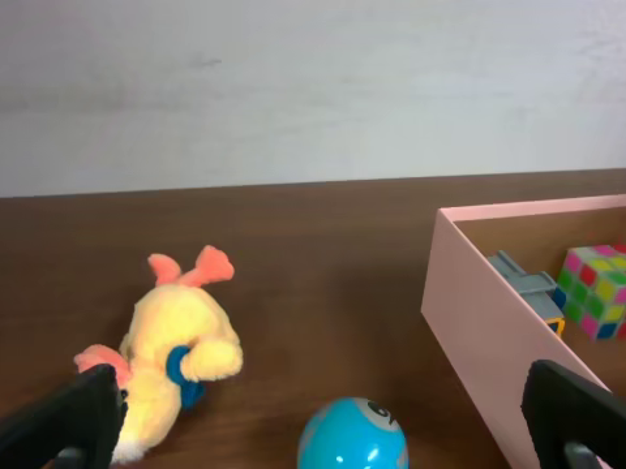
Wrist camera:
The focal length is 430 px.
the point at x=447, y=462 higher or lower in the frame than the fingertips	Lower.
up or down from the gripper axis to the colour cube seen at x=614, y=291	Down.
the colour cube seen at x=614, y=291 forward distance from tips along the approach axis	205 mm.
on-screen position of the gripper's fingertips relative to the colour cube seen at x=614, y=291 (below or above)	Below.
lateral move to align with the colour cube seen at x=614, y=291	Right: 224 mm.
